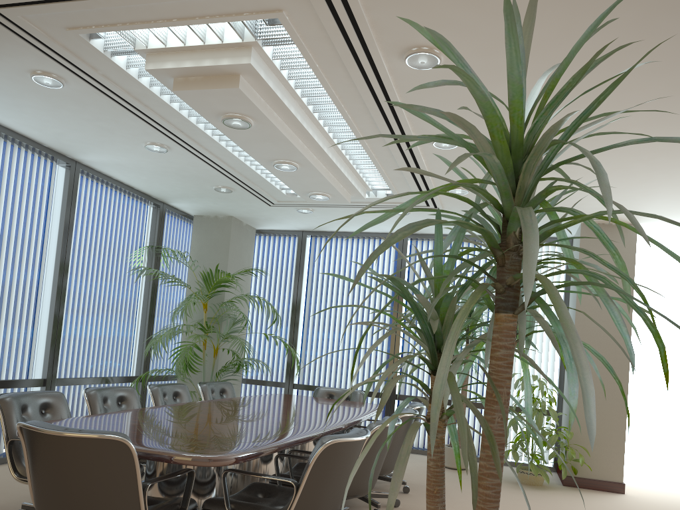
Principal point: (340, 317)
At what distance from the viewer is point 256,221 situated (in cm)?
831

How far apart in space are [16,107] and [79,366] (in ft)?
9.35

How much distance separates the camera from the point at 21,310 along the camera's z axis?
5.71 metres

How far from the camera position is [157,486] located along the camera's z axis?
141 inches

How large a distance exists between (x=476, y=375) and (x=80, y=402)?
4.95 meters

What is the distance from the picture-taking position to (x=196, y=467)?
11.8 ft

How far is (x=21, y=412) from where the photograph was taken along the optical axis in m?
3.83

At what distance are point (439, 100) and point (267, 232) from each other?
5.22m

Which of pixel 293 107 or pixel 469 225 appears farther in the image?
pixel 293 107

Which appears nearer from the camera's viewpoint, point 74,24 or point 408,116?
point 74,24

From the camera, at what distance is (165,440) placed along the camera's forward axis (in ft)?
10.3

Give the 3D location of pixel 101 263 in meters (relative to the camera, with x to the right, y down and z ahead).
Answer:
(-2.74, -0.62, 6.74)

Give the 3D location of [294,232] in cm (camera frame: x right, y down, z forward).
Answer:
(-68, -127, 873)

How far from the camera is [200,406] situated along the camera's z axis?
4870 millimetres

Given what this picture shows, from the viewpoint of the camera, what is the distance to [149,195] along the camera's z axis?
7.31 meters

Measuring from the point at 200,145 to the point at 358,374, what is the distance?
4267 mm

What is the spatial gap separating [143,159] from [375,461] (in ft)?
17.3

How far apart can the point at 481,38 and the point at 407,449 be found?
2.76 m

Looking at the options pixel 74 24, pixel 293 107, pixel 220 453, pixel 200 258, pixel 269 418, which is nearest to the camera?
pixel 220 453

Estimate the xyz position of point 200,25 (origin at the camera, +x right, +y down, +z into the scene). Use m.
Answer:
(-0.81, -1.69, 3.39)

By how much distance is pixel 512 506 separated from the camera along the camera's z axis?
18.0 feet

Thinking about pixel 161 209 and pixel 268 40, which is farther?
pixel 161 209

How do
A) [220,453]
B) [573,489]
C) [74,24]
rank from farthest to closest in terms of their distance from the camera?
[573,489]
[74,24]
[220,453]
